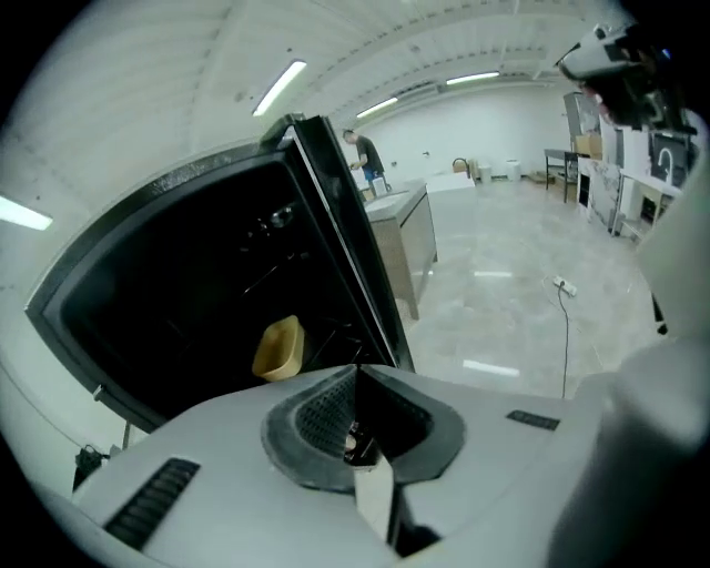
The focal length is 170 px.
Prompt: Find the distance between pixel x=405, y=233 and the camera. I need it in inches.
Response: 33.8 inches.

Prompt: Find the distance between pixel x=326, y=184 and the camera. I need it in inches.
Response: 8.3 inches.

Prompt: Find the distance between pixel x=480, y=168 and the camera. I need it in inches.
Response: 134.2 inches.

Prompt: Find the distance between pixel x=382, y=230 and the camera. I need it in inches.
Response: 32.6 inches.

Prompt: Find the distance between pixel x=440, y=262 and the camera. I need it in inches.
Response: 62.3 inches.

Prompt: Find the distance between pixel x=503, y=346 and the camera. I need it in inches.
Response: 29.6 inches.

